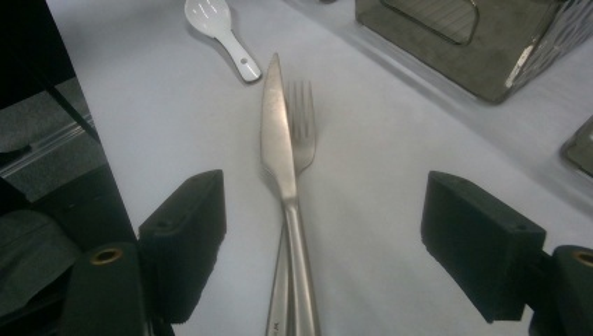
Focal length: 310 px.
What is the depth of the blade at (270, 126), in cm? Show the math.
Real size ≈ 1.7 cm
Edge pixels: (262, 128), (287, 125)
Size in the image = sqrt((287 - 262)^2 + (128 - 125)^2) = 25 px
Depth = focal length * real size / size in the image = 310 * 1.7 / 25 = 21.1 cm
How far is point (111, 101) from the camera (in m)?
0.272
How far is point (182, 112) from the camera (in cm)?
25.2
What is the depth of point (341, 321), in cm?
15.6
